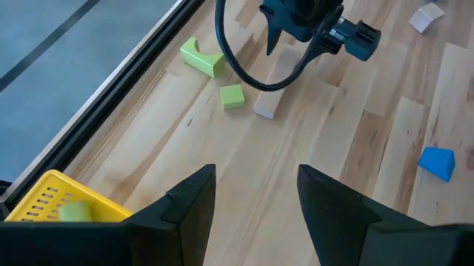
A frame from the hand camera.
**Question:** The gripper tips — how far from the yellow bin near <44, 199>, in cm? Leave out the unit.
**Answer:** 26.5

